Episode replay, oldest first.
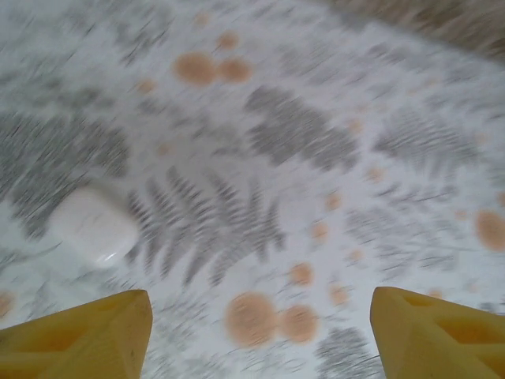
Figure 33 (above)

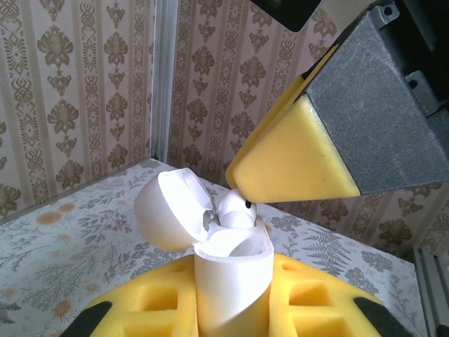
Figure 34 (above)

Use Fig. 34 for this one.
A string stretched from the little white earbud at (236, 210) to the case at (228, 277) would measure 1.1 in.
